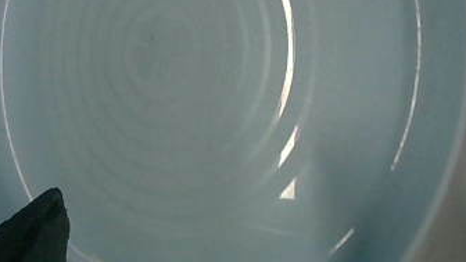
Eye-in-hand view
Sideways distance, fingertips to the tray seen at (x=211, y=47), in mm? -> From here, 21 mm left.
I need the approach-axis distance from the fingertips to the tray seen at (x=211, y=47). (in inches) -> Close to 2.9 in.
